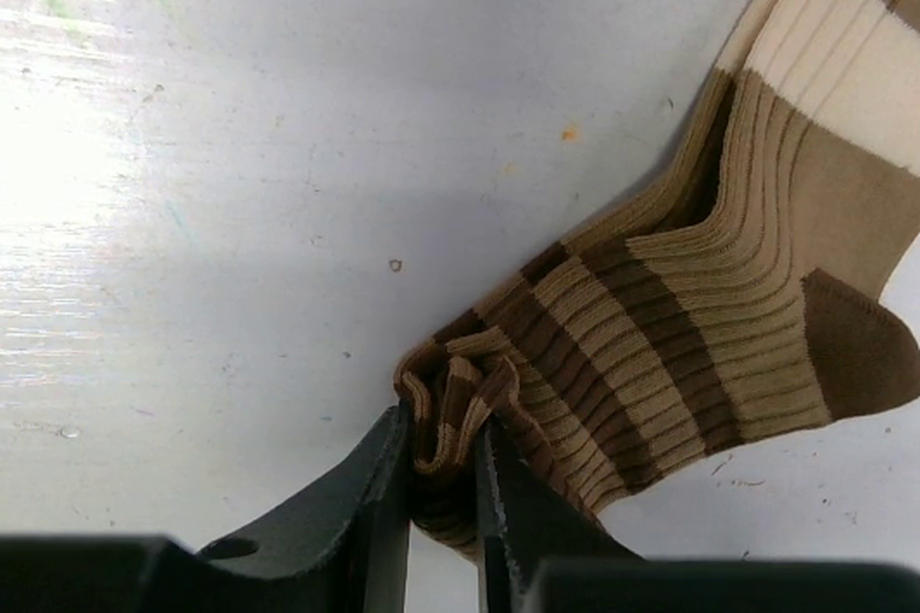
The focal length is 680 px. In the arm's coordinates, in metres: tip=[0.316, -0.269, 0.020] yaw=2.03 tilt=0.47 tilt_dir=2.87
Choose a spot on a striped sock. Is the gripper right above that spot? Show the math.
Striped sock: pixel (705, 322)
Spot straight below the gripper: (447, 424)
Error right in the picture ≈ 0.063 m
Error up in the picture ≈ 0.016 m
Picture right, in the arm's axes = (cos(yaw), sin(yaw)) = (cos(2.03), sin(2.03)) = (-0.443, 0.896)
Picture up, in the arm's axes = (-sin(yaw), cos(yaw)) = (-0.896, -0.443)
Move = error right × picture right + error up × picture up = 0.063 × (-0.443, 0.896) + 0.016 × (-0.896, -0.443) = (-0.042, 0.049) m
Goal = tip + move = (0.316, -0.269) + (-0.042, 0.049) = (0.274, -0.220) m
Length of the move = √((-0.042)² + 0.049²) = 0.065 m
Lined up (within 0.02 m)? 0.065 ≥ 0.02, so no
